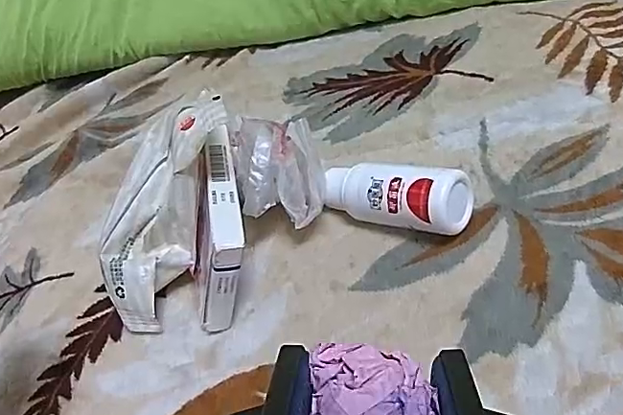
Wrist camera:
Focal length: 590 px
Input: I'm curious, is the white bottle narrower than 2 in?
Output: yes
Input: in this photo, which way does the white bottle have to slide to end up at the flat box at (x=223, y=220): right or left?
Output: left
